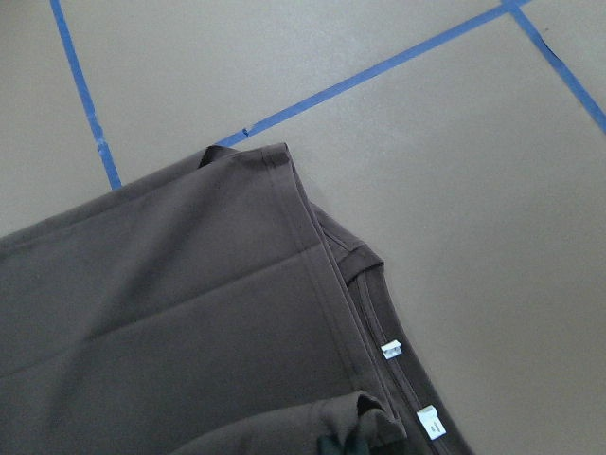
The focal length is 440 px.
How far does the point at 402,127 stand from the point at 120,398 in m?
0.319

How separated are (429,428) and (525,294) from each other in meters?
0.120

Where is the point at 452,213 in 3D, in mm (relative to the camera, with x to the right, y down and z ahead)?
(118, -10, 349)

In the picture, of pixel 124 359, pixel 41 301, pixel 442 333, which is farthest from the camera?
pixel 41 301

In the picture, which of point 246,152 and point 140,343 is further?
point 246,152

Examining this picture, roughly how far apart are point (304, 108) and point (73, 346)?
0.282 meters

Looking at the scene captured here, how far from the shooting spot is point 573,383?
0.990 feet

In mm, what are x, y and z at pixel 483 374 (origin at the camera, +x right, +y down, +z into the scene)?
(128, 106, 312)

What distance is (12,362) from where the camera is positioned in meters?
0.362

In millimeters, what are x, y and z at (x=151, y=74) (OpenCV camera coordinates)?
(-151, -150, 432)

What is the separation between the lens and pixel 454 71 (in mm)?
385

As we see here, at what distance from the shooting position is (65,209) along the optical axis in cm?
40.0

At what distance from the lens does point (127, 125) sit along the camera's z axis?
418mm

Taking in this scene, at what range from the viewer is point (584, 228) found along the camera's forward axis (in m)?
0.331

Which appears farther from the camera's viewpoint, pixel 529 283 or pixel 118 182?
pixel 118 182

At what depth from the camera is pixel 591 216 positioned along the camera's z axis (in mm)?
333

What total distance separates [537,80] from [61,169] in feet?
1.431

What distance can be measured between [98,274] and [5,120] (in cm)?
20.6

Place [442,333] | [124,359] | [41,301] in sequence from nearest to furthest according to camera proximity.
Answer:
[442,333] < [124,359] < [41,301]

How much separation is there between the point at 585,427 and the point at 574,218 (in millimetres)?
148

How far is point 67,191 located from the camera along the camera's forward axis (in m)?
0.406

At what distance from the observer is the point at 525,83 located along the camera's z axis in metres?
0.372

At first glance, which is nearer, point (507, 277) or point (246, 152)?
point (507, 277)
